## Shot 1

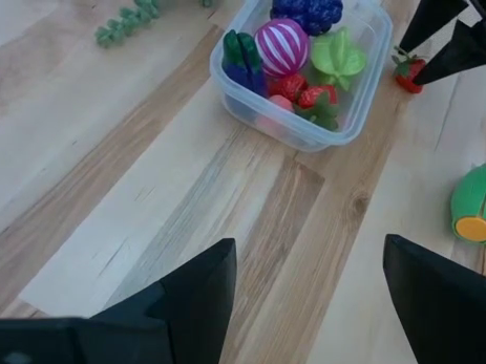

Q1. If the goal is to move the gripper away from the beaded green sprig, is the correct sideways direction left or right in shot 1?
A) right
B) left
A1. A)

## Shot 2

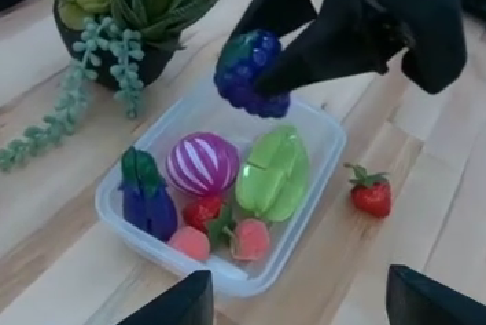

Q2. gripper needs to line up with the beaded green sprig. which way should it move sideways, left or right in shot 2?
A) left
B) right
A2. A)

